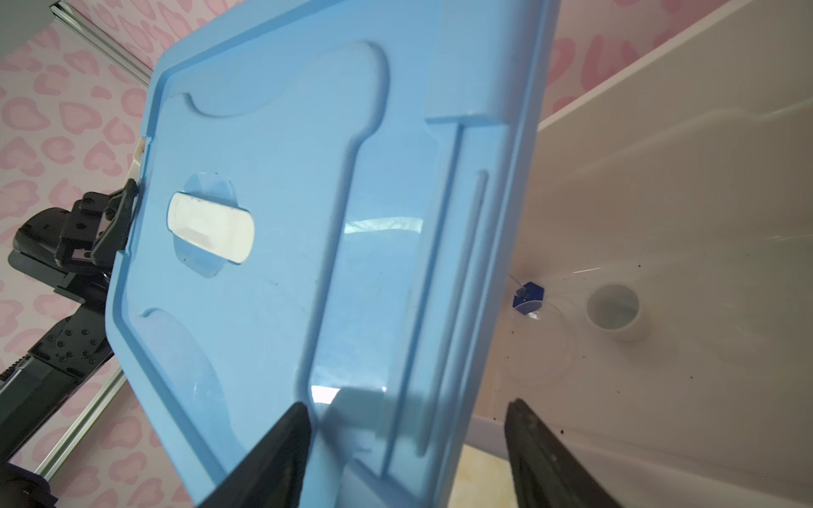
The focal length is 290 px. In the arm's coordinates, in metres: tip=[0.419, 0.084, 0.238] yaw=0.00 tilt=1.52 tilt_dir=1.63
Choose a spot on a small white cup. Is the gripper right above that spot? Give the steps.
Small white cup: at (613, 312)
Going straight down, the gripper lands at: (400, 417)
Offset right in the picture ≈ 0.068 m
Offset up in the picture ≈ 0.136 m
Picture right, in the arm's axes = (cos(yaw), sin(yaw)) = (cos(0.00), sin(0.00)) = (1.000, 0.000)
Picture up, in the arm's axes = (-sin(yaw), cos(yaw)) = (0.000, 1.000)
Move = offset right × picture right + offset up × picture up = 0.068 × (1.000, 0.000) + 0.136 × (0.000, 1.000) = (0.068, 0.136) m
Goal = tip + move = (0.419, 0.084) + (0.068, 0.136) = (0.487, 0.220) m
Length of the move = √(0.068² + 0.136²) = 0.152 m
Lined up (within 0.02 m)? 0.152 ≥ 0.02, so no
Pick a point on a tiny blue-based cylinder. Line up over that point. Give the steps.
Tiny blue-based cylinder: at (527, 299)
Going straight down, the gripper lands at: (400, 417)
Offset right in the picture ≈ 0.004 m
Offset up in the picture ≈ 0.227 m
Picture right, in the arm's axes = (cos(yaw), sin(yaw)) = (cos(0.00), sin(0.00)) = (1.000, 0.000)
Picture up, in the arm's axes = (-sin(yaw), cos(yaw)) = (0.000, 1.000)
Move = offset right × picture right + offset up × picture up = 0.004 × (1.000, 0.000) + 0.227 × (0.000, 1.000) = (0.004, 0.227) m
Goal = tip + move = (0.419, 0.084) + (0.004, 0.227) = (0.423, 0.311) m
Length of the move = √(0.004² + 0.227²) = 0.227 m
Lined up to begin with (within 0.02 m)? 0.227 ≥ 0.02, so no
